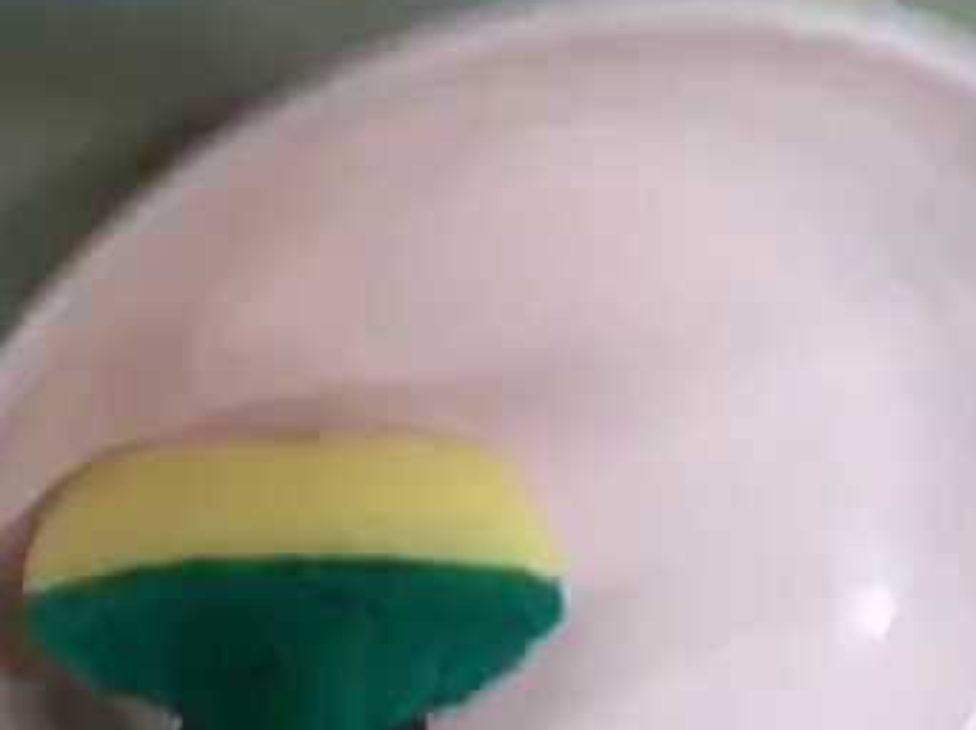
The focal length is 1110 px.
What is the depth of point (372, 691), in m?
0.134
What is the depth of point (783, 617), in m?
0.183
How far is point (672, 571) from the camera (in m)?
0.177
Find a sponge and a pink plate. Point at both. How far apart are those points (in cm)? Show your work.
Sponge: pixel (298, 594), depth ~ 13.7 cm
Pink plate: pixel (831, 332), depth ~ 16.5 cm
Difference in the image plane ~ 8.5 cm
Depth difference = 16.5 - 13.7 = 2.8 cm
Straight-line distance = sqrt(difference in the image plane**2 + depth difference**2) = sqrt(8.5**2 + 2.8**2) = 8.9 cm
